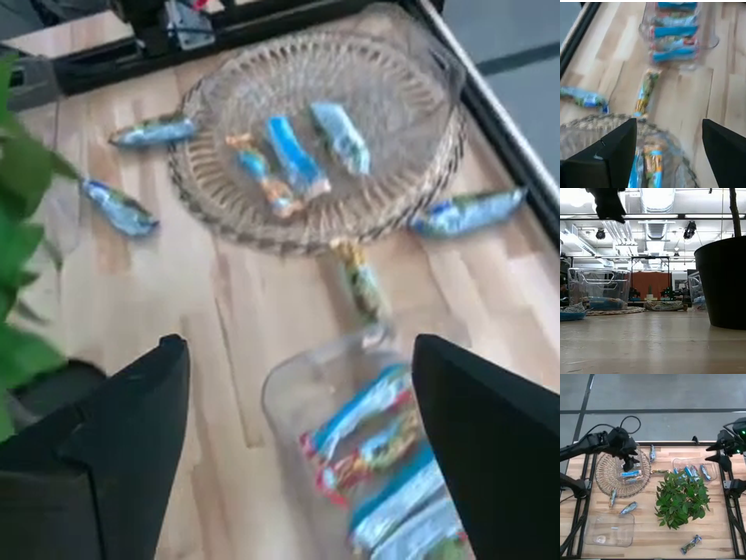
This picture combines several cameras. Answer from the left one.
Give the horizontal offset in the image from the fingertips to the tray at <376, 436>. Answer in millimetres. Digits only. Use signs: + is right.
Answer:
85
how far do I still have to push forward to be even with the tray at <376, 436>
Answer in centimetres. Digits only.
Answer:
26.8
